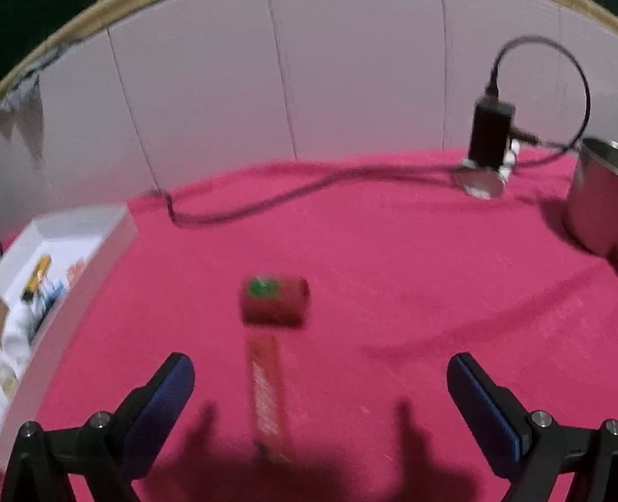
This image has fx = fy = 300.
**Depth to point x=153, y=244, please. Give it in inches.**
Depth: 11.6 inches.

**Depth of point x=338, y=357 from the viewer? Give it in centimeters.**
Depth: 17.7 centimeters.

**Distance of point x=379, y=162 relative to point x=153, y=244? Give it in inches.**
roughly 10.8 inches

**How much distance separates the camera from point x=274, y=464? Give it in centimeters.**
It's roughly 13.2 centimeters from the lens.

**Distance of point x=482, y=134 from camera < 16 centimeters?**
no

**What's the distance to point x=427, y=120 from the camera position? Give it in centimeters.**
Around 33.6 centimeters.

